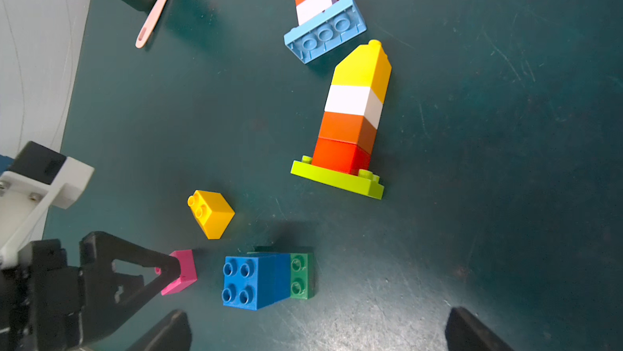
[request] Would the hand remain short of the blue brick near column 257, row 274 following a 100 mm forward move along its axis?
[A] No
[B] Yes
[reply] A
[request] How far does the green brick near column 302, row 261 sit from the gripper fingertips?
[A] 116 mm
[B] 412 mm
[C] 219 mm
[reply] A
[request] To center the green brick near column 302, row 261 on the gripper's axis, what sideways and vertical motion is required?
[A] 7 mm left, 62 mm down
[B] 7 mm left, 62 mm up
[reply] A
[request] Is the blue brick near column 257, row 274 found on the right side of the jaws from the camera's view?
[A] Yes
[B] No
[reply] B
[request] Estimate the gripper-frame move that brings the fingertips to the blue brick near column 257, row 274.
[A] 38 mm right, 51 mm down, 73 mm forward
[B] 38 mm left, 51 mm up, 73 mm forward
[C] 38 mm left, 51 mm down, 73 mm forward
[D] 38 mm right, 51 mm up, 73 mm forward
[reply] C
